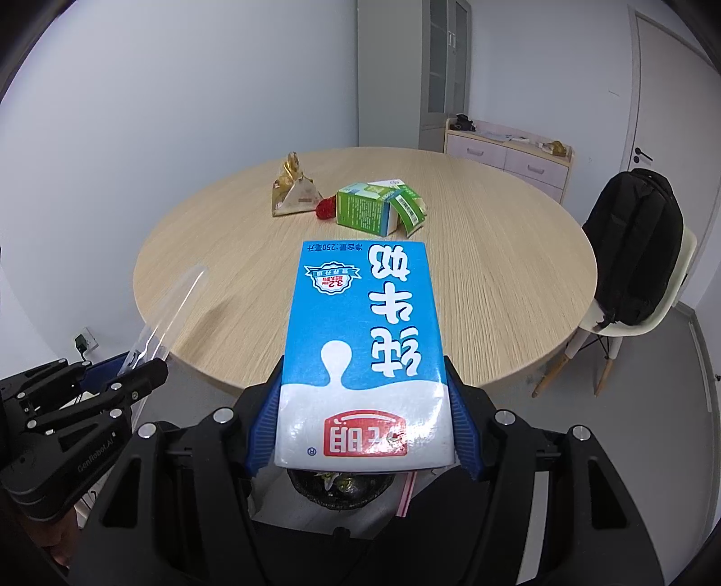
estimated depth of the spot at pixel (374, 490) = 50.3 cm
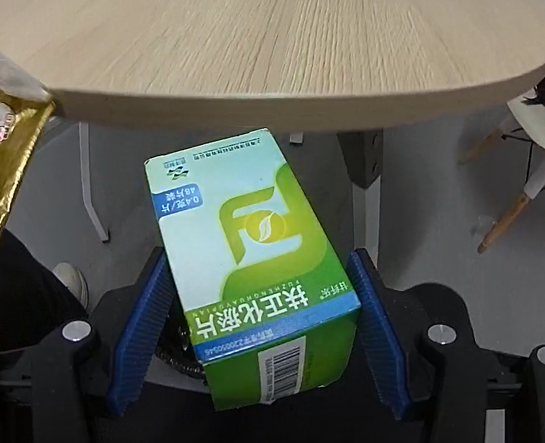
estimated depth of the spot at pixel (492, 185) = 115.9 cm
